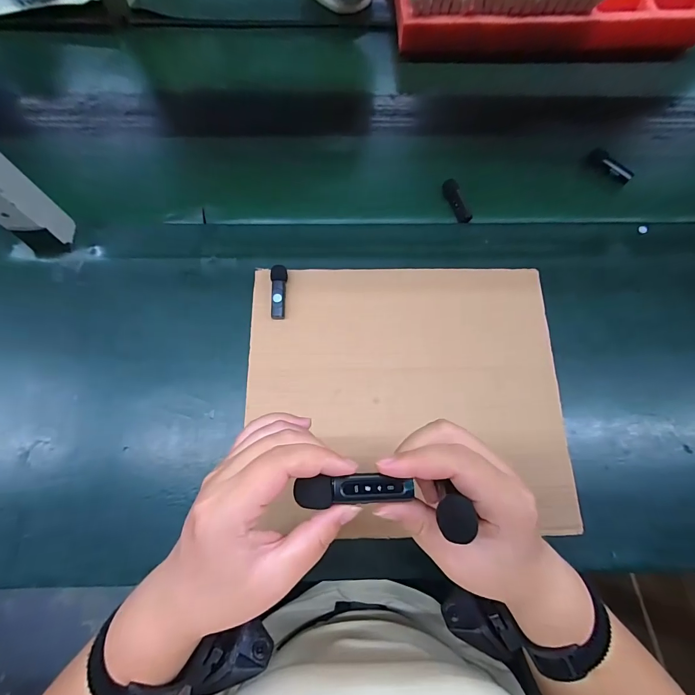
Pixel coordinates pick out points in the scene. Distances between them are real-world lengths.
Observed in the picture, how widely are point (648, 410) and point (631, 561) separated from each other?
161mm

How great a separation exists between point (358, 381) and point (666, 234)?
1.428 ft

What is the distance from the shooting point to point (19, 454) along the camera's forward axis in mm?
382

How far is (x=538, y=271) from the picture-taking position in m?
0.45

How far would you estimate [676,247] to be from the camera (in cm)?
44.5

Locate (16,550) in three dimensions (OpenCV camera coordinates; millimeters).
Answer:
(-331, 203, 360)

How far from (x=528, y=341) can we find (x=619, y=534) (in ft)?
0.71

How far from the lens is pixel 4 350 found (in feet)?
1.35

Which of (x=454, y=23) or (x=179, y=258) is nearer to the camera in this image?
(x=179, y=258)

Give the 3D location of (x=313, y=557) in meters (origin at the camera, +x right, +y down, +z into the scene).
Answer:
(-0.018, 0.111, 0.189)

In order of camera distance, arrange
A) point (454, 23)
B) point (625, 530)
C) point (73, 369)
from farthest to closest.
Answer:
1. point (454, 23)
2. point (73, 369)
3. point (625, 530)

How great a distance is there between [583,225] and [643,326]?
0.15 metres

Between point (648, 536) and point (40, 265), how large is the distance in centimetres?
74.7

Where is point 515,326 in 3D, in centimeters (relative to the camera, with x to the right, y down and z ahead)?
(20.3, -2.6, 43.4)

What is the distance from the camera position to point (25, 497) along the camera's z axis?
1.228ft

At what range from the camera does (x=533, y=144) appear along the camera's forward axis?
57.6 cm

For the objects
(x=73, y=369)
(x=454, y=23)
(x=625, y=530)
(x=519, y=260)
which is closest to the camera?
(x=625, y=530)

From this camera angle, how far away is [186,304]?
43.0cm

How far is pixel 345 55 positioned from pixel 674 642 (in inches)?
42.47

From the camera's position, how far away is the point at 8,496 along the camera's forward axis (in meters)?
0.37

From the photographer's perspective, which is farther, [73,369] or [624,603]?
[624,603]

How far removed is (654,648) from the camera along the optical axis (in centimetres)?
53.3

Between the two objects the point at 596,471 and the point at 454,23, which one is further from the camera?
the point at 454,23
